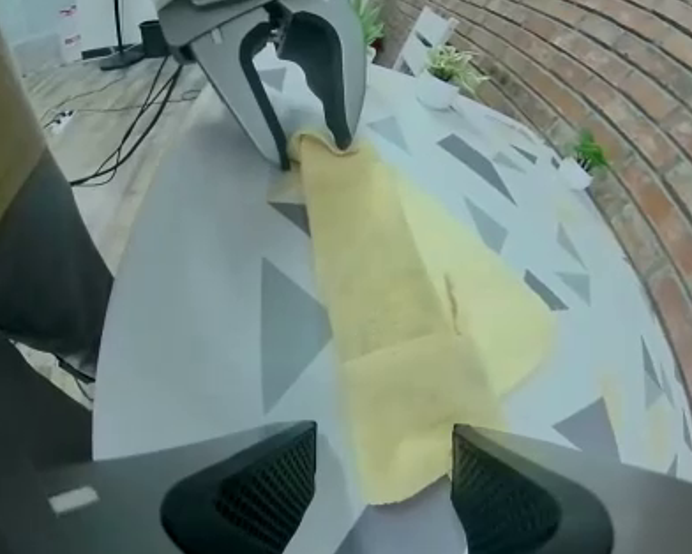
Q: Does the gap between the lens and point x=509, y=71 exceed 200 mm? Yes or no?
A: yes
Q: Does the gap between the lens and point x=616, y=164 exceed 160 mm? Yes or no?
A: yes
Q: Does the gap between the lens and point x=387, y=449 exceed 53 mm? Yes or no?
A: yes
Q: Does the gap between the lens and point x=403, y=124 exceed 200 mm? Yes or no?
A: yes
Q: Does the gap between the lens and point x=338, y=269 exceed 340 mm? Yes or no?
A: no
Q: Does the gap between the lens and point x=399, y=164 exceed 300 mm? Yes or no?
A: no
